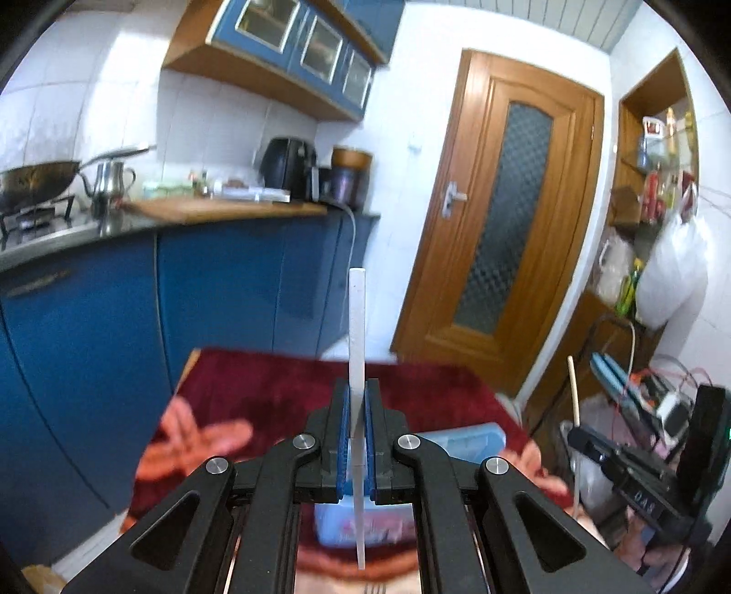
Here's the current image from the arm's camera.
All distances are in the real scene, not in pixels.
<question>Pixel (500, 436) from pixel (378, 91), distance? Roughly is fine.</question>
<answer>Close to 175 cm.</answer>
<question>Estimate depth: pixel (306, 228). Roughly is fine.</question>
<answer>It's roughly 98 cm from the lens.</answer>
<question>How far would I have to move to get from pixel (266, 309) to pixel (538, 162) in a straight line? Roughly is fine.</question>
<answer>Somewhere around 144 cm.</answer>
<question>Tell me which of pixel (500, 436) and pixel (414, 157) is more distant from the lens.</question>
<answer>That would be pixel (414, 157).</answer>
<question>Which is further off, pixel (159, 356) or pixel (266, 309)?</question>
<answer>It would be pixel (266, 309).</answer>
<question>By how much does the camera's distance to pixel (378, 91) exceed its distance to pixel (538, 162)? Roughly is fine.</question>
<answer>Around 21 cm deeper.</answer>
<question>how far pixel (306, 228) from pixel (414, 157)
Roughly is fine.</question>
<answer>Roughly 82 cm.</answer>
